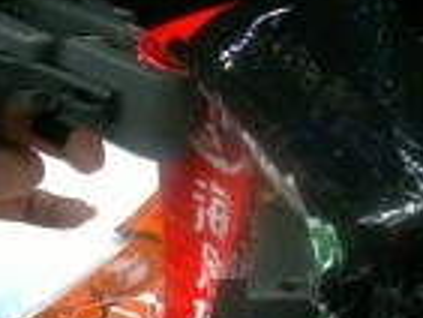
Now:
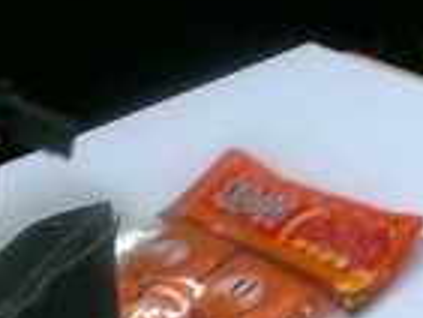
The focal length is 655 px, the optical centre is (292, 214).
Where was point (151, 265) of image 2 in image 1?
[112, 284]
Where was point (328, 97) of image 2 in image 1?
hidden
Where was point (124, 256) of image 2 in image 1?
[84, 276]
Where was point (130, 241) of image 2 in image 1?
[88, 256]
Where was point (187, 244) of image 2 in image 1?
[146, 261]
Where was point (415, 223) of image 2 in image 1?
hidden
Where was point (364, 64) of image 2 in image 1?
hidden
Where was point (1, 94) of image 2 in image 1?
moved
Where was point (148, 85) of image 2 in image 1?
hidden
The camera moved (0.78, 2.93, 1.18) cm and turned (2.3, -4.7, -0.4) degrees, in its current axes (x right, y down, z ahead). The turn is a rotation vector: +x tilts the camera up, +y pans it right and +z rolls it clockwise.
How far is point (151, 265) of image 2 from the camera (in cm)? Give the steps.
Match in image 1: (112, 284)
Lens distortion: small
Without the rotation = (112, 284) rotated by (-2.3, 4.7, 0.4) degrees = (167, 308)
Disparity in y = 308 - 265 = 43 px
Pixels from centre = 308 - 214 = 94 px
Depth = (focal length · move down - pixels from centre · move ahead) / disparity = (655 · 2.93 - 94 · 1.18) / 43 = (1919.15 - 110.92) / 43 = 1808.23 / 43 = 42.1 cm
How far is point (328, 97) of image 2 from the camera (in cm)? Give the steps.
Match in image 1: hidden, so can't triangulate
Depth by eye ≈ 64.5 cm
